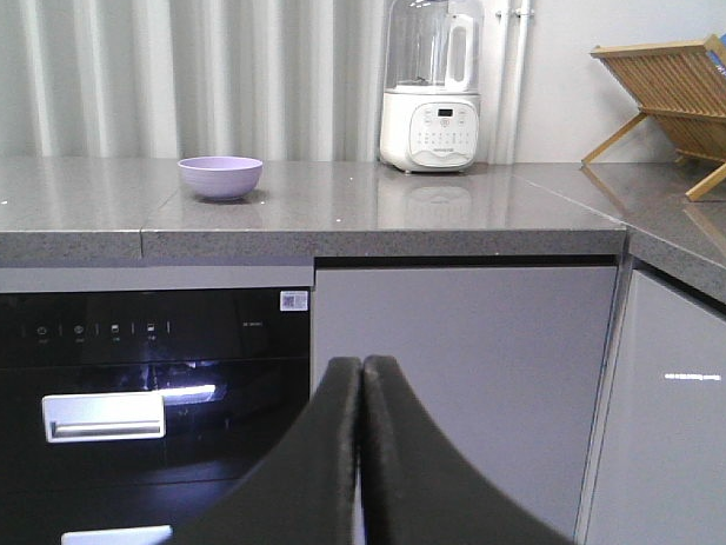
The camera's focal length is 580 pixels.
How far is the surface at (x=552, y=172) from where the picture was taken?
Around 1.345m.

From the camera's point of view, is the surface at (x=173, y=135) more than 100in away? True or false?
False

